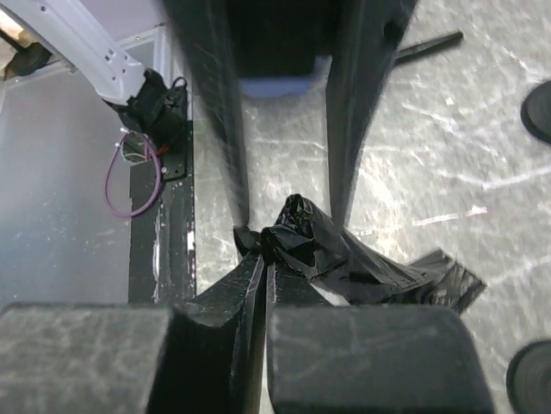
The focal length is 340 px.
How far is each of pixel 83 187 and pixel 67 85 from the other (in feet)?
0.944

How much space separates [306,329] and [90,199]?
703 millimetres

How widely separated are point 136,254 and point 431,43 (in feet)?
1.959

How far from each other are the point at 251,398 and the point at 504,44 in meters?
0.644

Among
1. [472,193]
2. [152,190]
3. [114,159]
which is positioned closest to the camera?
[472,193]

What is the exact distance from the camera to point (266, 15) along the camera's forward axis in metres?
0.131

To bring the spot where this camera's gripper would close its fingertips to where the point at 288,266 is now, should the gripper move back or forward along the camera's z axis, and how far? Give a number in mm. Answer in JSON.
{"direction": "back", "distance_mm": 39}

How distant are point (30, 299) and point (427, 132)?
726 millimetres

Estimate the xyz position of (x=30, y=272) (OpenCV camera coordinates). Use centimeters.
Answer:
(-46.1, 12.2, 61.4)

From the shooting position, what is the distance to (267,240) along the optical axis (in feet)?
0.443

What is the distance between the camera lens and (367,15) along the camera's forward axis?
0.343 feet

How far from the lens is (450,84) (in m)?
0.527

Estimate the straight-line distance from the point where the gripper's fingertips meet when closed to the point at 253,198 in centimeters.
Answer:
40.3

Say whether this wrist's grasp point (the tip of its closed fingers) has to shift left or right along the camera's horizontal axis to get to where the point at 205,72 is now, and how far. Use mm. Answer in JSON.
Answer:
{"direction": "left", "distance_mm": 20}

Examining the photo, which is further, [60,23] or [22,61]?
[22,61]

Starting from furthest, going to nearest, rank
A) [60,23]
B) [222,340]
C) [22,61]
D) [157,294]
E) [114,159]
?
1. [22,61]
2. [114,159]
3. [157,294]
4. [60,23]
5. [222,340]

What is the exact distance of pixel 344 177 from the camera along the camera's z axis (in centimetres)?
13.2

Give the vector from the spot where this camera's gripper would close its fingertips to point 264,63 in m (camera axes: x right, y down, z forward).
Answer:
(-0.003, -0.084, 0.007)

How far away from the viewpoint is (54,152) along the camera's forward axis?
2.312 feet

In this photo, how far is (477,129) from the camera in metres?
0.492

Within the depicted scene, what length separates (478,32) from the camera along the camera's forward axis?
546mm

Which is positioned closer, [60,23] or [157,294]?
[60,23]

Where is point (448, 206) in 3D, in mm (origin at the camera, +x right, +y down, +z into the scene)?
(231, 2, 466)

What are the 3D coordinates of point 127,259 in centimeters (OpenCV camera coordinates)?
(-26.0, 9.1, 56.9)

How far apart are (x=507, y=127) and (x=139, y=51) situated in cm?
73.0

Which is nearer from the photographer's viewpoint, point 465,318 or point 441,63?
point 465,318

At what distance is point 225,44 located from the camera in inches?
4.33
